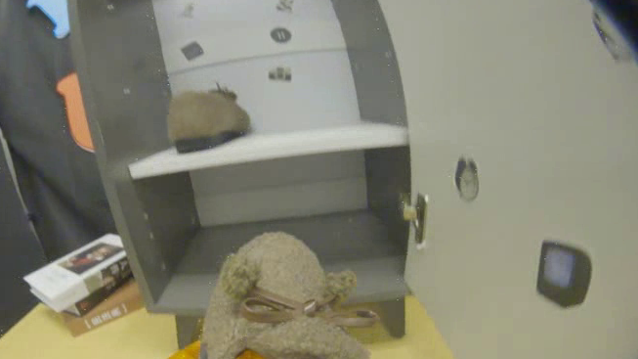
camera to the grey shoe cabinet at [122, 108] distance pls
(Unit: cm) 33.2 cm, roughly.
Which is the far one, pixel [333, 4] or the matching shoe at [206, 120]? Probably pixel [333, 4].
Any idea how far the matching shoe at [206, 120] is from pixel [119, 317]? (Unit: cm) Estimated: 49.3 cm.
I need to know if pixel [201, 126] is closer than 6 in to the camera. No.
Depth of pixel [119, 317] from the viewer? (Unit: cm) 48.0 cm or so.
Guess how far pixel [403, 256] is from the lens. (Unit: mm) Close to 451 mm.
